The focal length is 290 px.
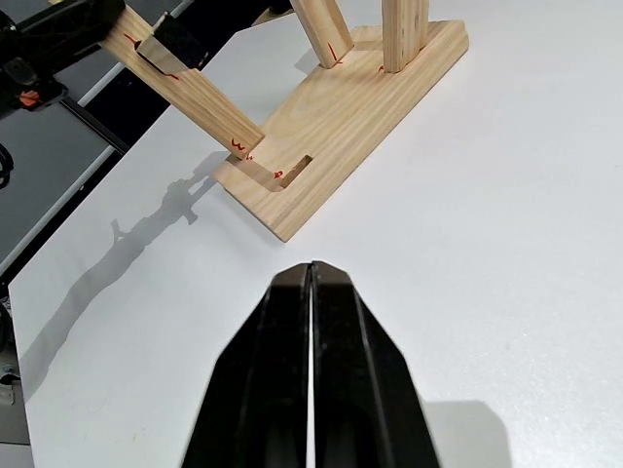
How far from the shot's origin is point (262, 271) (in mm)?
236

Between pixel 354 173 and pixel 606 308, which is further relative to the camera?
pixel 354 173

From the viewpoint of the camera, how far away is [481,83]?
0.223 m

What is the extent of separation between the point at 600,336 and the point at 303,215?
0.598 ft

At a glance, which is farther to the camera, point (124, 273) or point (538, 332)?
point (124, 273)

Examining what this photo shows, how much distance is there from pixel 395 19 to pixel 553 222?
0.180m

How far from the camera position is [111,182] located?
53.9 centimetres

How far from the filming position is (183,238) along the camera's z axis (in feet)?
1.056

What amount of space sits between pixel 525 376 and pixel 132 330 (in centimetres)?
30.4

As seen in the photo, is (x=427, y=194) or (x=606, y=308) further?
(x=427, y=194)

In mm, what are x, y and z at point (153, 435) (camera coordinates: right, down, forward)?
(-110, 128, 206)

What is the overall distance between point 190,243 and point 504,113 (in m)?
0.292

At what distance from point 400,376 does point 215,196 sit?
0.315 meters

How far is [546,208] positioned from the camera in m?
0.157

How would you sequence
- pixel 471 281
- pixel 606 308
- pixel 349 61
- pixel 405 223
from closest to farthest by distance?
pixel 606 308
pixel 471 281
pixel 405 223
pixel 349 61

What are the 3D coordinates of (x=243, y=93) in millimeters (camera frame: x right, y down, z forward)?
(-103, -241, 451)

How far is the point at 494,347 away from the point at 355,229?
0.110 metres

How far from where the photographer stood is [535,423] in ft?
0.378

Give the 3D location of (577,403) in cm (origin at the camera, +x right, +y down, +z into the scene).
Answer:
(10.3, 5.8, 11.2)

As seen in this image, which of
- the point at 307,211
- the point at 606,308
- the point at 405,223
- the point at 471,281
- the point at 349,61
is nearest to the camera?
the point at 606,308

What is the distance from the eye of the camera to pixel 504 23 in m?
0.244

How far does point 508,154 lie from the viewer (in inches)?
7.22

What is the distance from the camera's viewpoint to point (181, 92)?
9.63 inches
